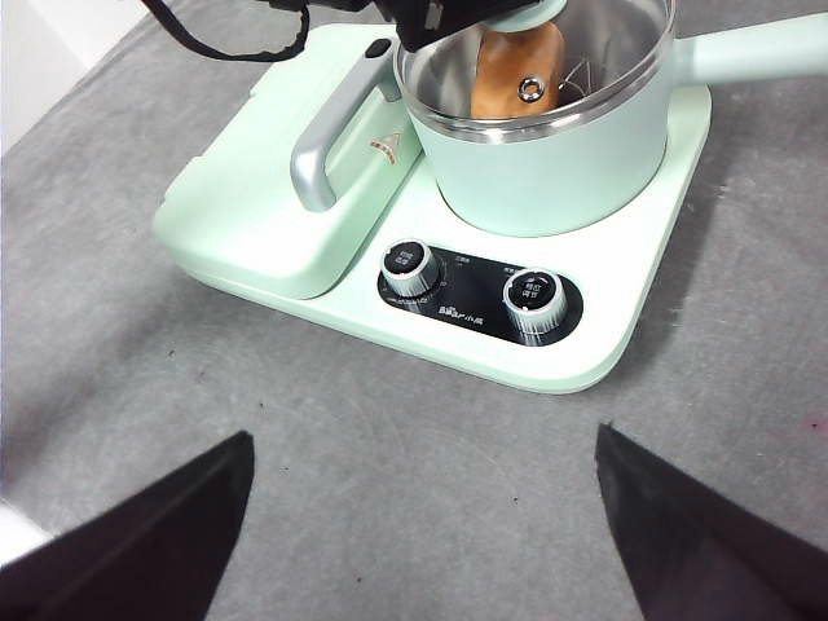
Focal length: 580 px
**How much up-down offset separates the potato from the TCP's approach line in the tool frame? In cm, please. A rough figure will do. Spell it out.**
Up: eight centimetres

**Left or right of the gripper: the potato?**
Right

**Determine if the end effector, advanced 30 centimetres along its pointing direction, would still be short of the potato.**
No

